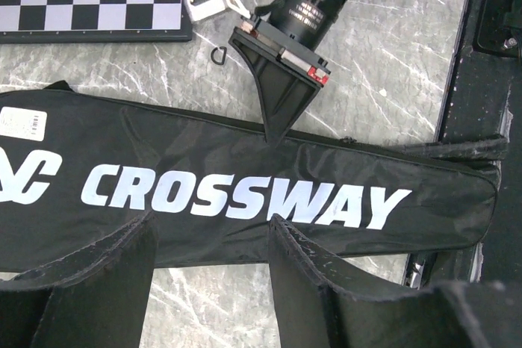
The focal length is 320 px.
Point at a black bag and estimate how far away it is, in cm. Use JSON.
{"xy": [45, 163], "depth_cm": 40.5}
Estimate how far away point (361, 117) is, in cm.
40.2
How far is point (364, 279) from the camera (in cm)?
7.6
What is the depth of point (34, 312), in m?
0.052
